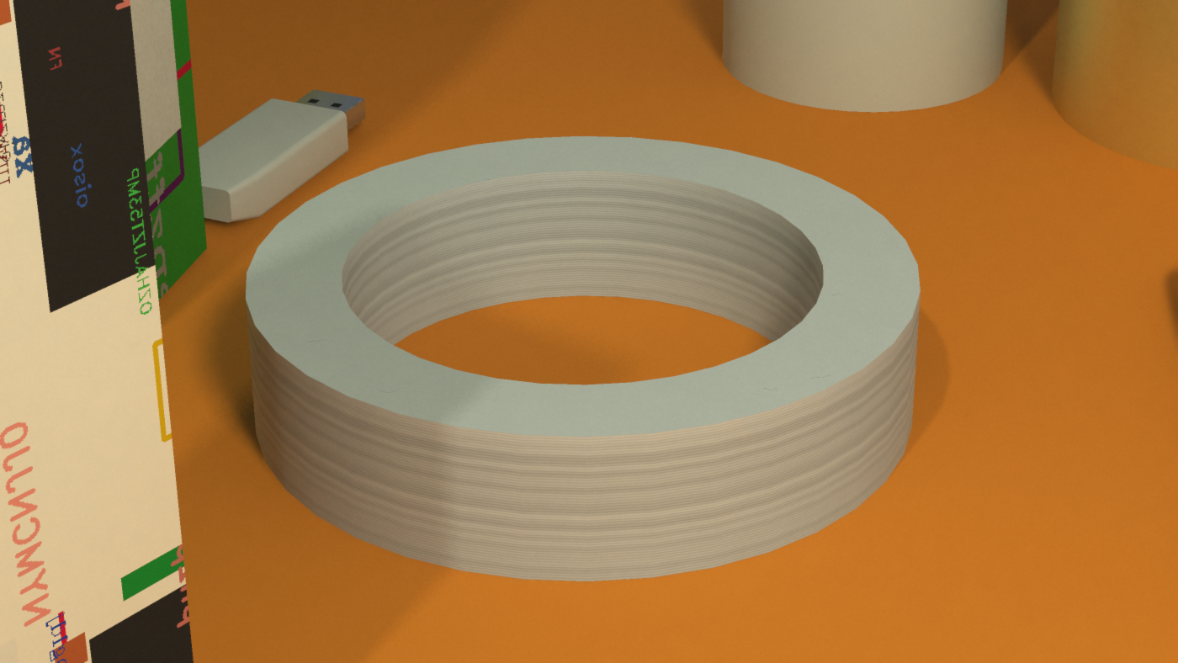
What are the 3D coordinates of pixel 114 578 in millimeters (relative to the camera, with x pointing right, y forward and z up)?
(-54, 286, -28)

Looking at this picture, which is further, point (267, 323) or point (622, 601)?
point (267, 323)

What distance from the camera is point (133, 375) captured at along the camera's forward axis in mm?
279

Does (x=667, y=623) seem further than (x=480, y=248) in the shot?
No

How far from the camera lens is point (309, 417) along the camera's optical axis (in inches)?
14.55

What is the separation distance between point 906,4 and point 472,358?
137 millimetres

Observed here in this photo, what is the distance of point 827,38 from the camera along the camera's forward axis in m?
0.509

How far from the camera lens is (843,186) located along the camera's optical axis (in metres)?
0.482

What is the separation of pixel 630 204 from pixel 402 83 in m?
0.112

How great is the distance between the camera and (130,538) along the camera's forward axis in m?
0.286

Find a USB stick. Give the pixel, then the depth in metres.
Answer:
(274,152), 0.475 metres

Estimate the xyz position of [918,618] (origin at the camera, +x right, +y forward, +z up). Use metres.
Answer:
(0.046, 0.352, -0.040)

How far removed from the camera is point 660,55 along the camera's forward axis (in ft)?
1.784

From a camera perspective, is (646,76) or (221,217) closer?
(221,217)

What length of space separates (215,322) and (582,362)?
6.5 centimetres

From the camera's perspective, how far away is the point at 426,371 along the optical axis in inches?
14.45

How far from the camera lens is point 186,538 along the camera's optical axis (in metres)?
0.372

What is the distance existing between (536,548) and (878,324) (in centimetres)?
6.4
